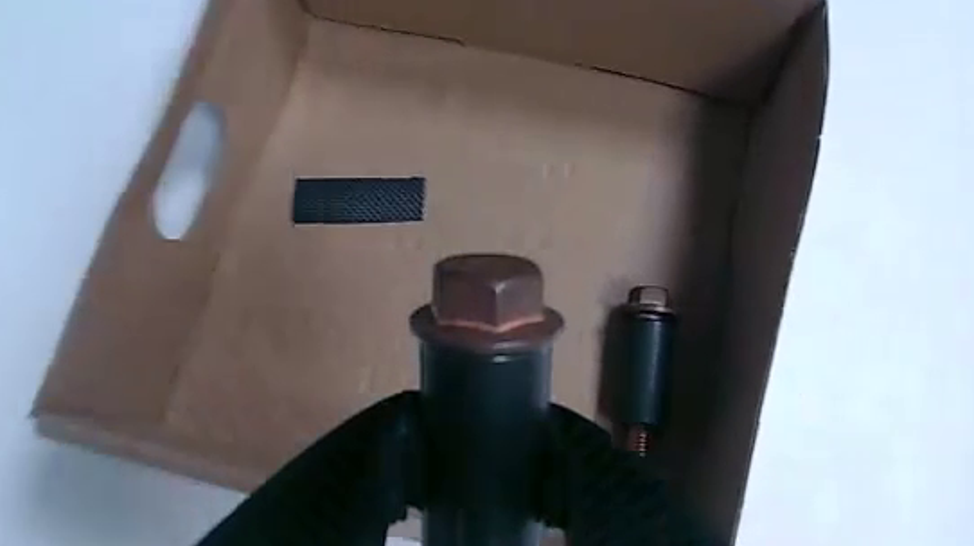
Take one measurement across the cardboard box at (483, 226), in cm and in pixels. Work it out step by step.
True size ≈ 20.2 cm
Edges: (141, 162), (786, 283)
Size in pixels = √((786 − 141)² + (283 − 162)²) = 656 px
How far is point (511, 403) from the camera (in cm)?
12.4
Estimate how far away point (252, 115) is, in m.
0.307
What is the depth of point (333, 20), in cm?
32.5
